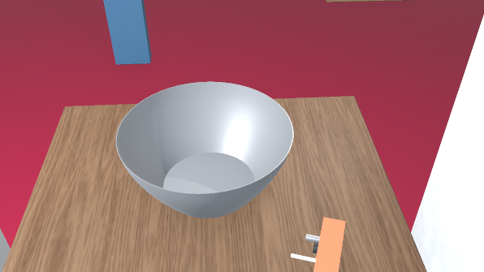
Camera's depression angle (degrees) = 40°
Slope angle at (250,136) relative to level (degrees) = 59°
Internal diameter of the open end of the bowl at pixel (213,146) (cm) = 25.2 cm
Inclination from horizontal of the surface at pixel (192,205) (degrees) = 67°
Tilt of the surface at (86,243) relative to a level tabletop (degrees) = 0°
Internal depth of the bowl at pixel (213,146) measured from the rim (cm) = 10.8 cm
